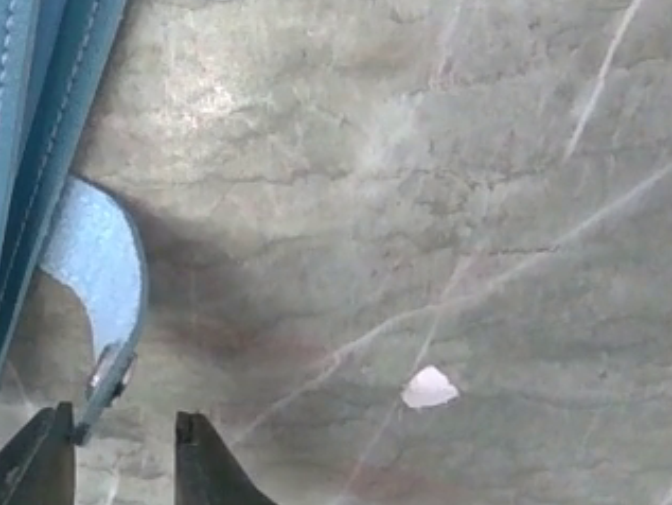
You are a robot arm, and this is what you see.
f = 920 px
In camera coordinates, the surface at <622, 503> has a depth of 18.1 centimeters.
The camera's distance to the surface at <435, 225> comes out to 16.0 centimeters.
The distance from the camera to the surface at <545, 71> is 14.6 centimeters.
